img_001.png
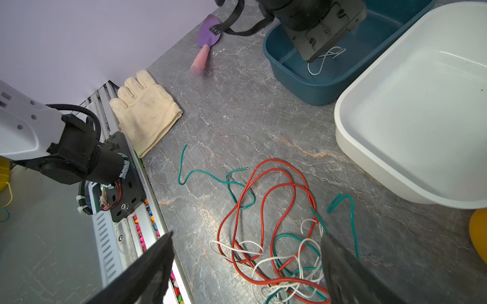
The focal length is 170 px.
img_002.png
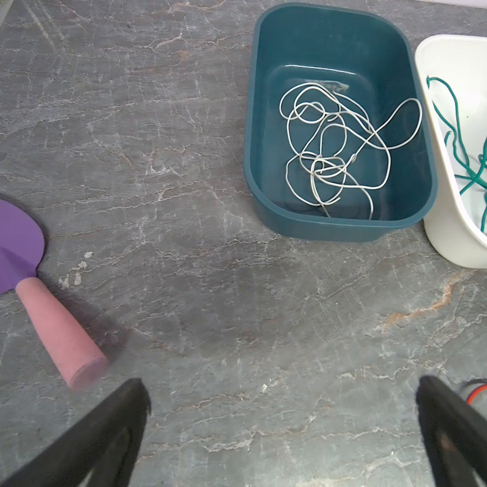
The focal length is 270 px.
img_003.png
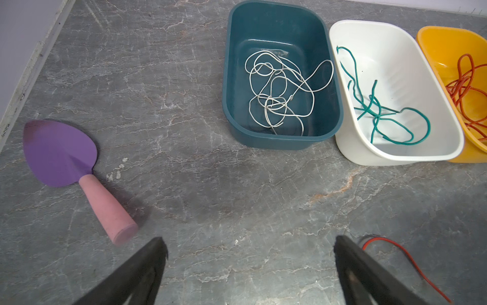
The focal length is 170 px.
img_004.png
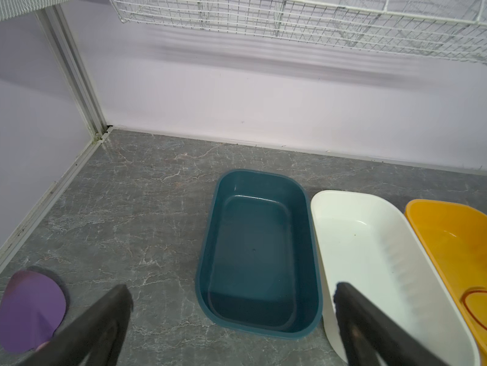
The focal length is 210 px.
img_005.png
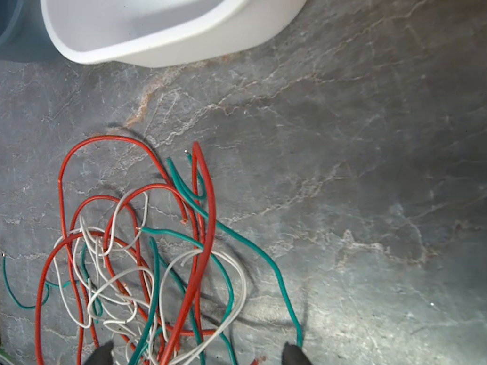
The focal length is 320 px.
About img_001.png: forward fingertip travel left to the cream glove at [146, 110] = 344mm
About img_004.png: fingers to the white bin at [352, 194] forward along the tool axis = 262mm
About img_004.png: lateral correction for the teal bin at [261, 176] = right
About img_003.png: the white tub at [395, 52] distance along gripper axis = 304mm
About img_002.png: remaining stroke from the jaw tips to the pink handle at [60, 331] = 90mm
